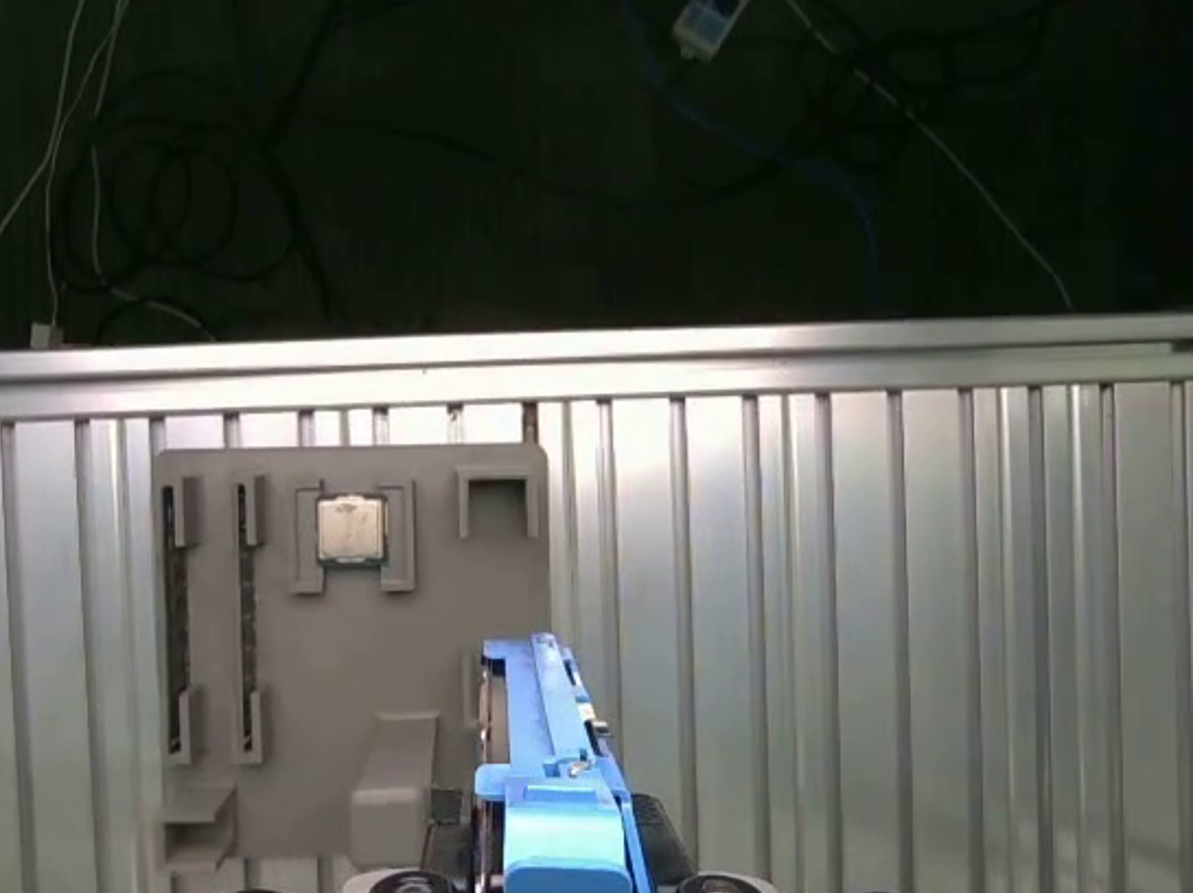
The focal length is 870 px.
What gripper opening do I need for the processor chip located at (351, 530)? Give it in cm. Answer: roughly 3.5 cm
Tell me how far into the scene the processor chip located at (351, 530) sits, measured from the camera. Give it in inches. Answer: The camera is 17.4 in from the processor chip located at (351, 530).
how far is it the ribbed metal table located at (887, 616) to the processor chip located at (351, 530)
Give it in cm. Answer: 29.3 cm
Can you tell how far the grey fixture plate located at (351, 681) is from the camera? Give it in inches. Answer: 17.9 in or so.
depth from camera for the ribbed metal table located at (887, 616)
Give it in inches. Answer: Looks like 18.5 in.
